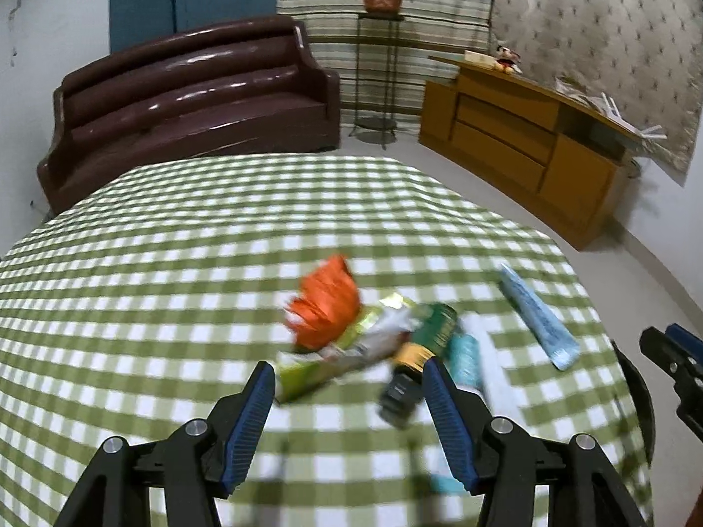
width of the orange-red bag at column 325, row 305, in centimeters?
roughly 4.5 cm

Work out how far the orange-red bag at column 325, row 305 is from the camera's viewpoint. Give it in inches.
roughly 6.5 in

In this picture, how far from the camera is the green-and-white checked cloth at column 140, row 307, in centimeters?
roughly 20.3 cm

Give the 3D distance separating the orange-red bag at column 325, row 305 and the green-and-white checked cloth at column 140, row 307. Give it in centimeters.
roughly 15.8 cm

